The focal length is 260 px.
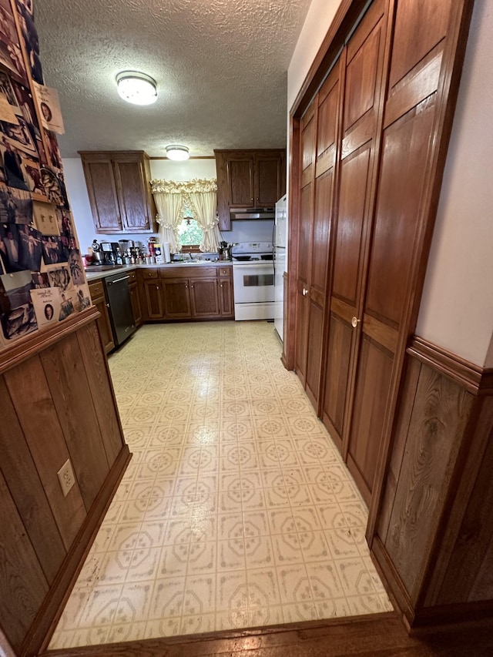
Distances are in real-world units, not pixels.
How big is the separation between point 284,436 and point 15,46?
203 cm

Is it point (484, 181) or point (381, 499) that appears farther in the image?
point (381, 499)

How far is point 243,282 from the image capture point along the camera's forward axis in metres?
3.77

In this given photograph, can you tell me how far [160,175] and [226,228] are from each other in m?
1.30

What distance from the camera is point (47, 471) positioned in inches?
35.4

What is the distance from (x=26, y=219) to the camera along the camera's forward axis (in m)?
0.84

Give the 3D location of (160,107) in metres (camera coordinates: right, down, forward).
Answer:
(-0.82, -2.12, 2.52)

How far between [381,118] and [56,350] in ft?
4.73

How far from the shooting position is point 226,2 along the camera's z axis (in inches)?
55.6

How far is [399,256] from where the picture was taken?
2.86ft

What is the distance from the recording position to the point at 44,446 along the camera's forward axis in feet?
2.92

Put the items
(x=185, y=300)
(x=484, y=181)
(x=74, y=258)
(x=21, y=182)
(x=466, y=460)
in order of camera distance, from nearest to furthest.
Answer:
1. (x=484, y=181)
2. (x=466, y=460)
3. (x=21, y=182)
4. (x=74, y=258)
5. (x=185, y=300)

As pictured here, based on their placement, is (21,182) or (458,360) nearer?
(458,360)

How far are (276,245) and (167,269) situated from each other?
1715 millimetres

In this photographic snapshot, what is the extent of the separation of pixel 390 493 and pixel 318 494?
0.47 metres

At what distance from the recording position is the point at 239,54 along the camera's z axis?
1.81m

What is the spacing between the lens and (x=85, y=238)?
4246 millimetres

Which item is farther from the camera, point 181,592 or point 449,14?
point 181,592

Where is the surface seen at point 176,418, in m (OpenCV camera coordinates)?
(-0.50, 0.65, 1.88)

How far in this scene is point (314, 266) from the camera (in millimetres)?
1754

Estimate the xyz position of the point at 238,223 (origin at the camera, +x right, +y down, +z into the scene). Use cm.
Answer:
(-13, -169, 424)

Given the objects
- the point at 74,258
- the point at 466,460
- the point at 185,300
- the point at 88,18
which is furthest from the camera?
the point at 185,300

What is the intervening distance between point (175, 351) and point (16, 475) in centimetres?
229
